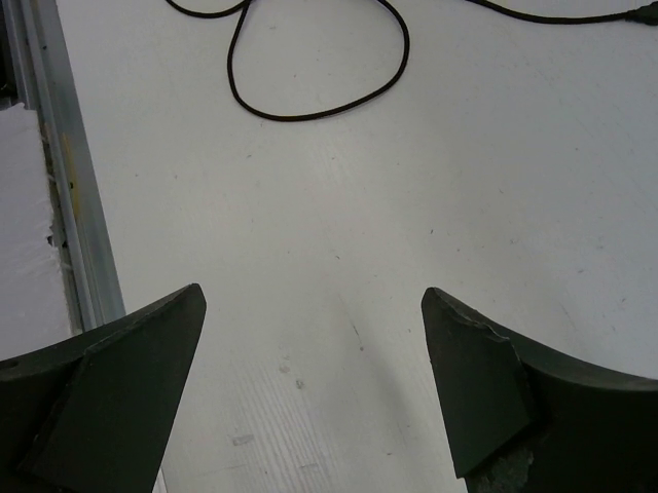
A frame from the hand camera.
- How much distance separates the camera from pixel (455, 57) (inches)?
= 13.6
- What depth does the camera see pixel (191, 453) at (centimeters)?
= 26.5
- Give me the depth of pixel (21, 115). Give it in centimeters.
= 39.2
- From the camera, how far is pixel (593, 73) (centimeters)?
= 32.1
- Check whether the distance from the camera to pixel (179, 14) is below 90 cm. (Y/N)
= Y
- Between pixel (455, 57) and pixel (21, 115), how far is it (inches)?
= 16.4
